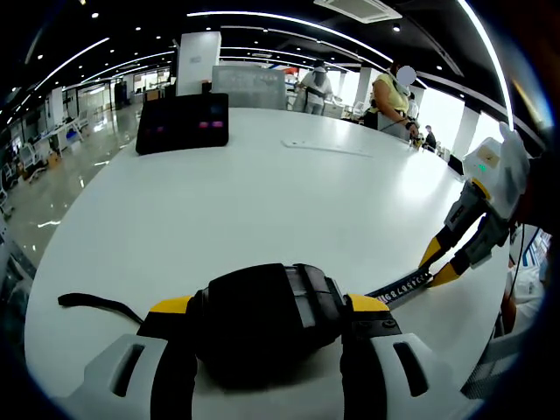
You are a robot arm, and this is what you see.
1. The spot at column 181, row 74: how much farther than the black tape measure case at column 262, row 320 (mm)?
3346 mm
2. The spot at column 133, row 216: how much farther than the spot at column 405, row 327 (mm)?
71 mm
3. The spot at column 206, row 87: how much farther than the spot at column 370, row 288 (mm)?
3648 mm
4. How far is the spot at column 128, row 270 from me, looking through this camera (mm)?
144 mm
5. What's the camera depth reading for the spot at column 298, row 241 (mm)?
217 mm
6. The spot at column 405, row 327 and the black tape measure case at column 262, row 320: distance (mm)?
180 mm
